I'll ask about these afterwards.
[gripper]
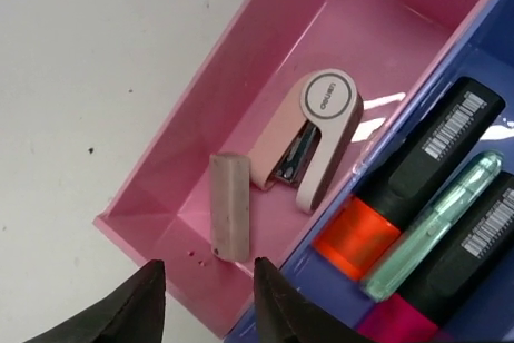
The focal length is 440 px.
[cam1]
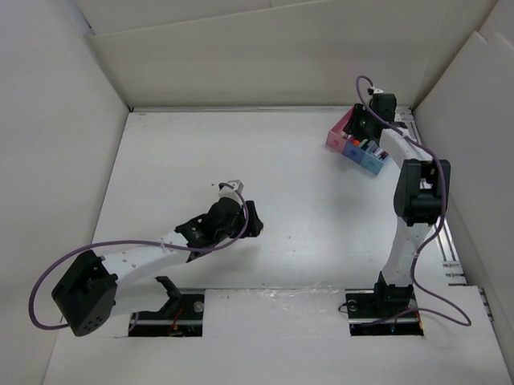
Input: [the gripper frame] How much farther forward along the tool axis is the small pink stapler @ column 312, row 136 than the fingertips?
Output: approximately 8 centimetres
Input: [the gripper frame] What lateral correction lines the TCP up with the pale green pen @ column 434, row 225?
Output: 10 centimetres right
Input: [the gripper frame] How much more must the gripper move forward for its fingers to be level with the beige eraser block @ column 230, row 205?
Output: approximately 6 centimetres
